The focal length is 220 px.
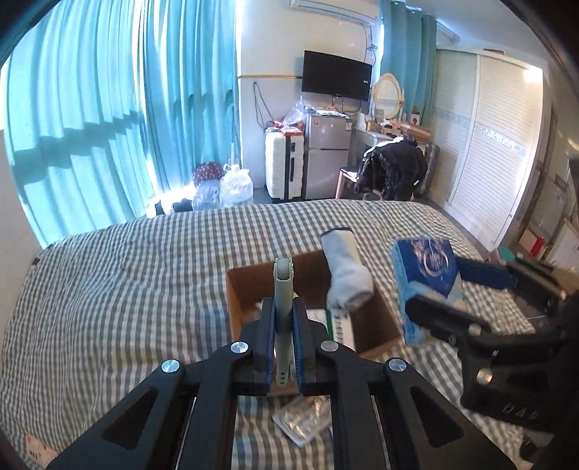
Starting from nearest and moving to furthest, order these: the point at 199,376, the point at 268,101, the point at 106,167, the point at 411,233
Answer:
1. the point at 199,376
2. the point at 411,233
3. the point at 106,167
4. the point at 268,101

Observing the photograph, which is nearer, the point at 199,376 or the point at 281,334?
the point at 199,376

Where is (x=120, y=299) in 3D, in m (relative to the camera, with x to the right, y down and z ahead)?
(-0.311, 0.100, 0.342)

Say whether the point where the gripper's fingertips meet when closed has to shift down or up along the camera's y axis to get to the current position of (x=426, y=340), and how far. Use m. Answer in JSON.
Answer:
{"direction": "down", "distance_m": 0.019}

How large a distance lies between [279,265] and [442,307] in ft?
0.302

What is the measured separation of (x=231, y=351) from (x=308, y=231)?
1.564ft

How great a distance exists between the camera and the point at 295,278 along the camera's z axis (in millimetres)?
392

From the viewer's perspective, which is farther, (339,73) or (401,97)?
(401,97)

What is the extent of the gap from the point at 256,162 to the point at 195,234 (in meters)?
1.786

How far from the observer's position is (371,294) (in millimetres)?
287

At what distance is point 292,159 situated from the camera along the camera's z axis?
1740 millimetres

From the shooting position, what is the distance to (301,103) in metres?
1.700

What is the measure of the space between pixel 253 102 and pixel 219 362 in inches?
85.07

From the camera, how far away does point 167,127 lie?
1692mm

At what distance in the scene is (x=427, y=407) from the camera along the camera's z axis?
0.046 metres

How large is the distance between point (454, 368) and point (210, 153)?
240.0 centimetres

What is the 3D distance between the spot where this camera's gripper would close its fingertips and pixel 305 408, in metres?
0.255

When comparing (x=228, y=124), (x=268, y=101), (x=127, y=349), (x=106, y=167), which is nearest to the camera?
(x=127, y=349)

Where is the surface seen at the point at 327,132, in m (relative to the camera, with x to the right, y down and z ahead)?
(0.400, -0.994, 1.698)

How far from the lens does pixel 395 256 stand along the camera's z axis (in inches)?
5.45

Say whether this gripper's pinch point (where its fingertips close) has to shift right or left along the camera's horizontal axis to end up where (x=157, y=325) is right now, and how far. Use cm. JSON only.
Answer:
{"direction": "left", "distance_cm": 21.5}

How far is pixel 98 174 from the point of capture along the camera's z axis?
911 mm

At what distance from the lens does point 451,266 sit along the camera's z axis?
0.399 ft

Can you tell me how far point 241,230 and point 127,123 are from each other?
160.5cm

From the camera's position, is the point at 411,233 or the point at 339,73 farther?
the point at 339,73

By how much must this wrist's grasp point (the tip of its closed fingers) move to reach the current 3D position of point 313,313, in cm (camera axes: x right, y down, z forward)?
(4.6, 5.7, 17.0)

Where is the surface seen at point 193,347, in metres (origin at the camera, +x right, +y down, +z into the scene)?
(-0.148, 0.169, 0.330)
